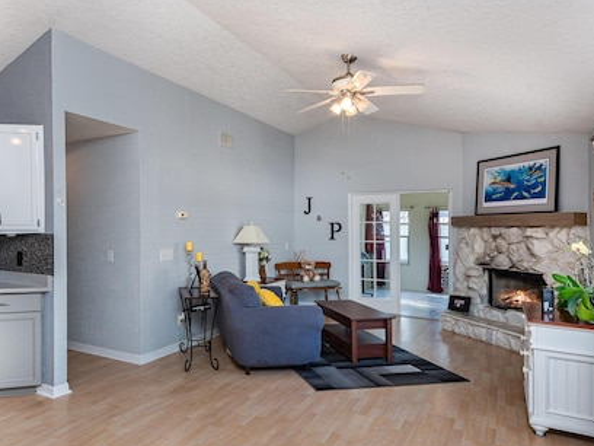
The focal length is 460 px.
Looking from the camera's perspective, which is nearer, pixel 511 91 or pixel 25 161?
pixel 25 161

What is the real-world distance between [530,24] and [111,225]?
12.9ft

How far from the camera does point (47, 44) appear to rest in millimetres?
3589

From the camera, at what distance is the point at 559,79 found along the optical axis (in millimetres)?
4047

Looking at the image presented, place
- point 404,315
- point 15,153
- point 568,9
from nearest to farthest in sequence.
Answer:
point 568,9 → point 15,153 → point 404,315

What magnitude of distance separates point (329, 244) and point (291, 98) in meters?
2.56

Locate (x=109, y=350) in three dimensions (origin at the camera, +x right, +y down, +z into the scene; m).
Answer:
(-2.01, 1.37, 4.72)

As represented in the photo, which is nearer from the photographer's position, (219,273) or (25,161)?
(25,161)

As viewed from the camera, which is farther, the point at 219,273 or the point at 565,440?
the point at 219,273

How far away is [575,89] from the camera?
4.26 metres

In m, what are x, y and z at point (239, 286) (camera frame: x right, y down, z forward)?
(-0.58, 0.62, 4.50)

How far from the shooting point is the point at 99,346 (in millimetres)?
4785

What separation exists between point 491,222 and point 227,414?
4.42 metres

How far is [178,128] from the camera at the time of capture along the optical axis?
5104 millimetres

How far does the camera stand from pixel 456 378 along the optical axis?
4571mm

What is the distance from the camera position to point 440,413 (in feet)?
12.2

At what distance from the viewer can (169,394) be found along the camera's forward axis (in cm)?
381

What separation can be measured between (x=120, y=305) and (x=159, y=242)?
0.77 metres

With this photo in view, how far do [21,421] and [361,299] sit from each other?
5.55 metres

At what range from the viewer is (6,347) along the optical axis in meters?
3.51

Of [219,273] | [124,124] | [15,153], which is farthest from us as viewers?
[219,273]

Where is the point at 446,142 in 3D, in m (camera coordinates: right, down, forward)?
(2.10, -1.16, 7.05)

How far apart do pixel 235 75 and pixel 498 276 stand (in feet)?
14.2
